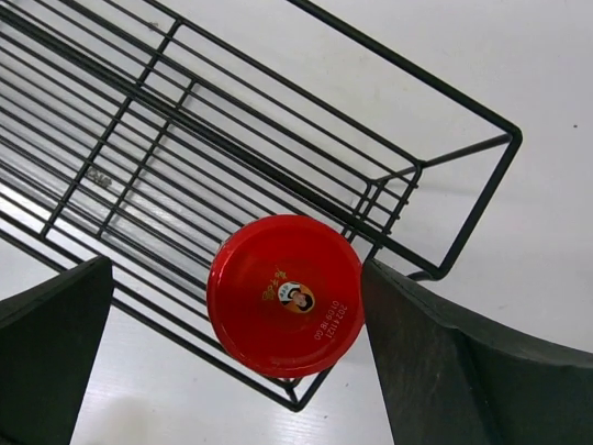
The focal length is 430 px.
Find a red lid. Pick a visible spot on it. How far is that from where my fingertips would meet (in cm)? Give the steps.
Where the fingertips would meet: pixel (234, 267), depth ≈ 14.9 cm
Red lid: pixel (283, 281), depth ≈ 17.4 cm
Ahead = object depth − fingertip depth = 17.4 − 14.9 = 2.5 cm
Right of the fingertips ≈ 1.9 cm
Down from the fingertips ≈ 0.9 cm
Straight-line distance = √(ahead² + right² + down²) = √(2.5² + 1.9² + 0.9²) = 3.3 cm
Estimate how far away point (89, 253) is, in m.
0.442
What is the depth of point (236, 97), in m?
0.453
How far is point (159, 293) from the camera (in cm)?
44.3
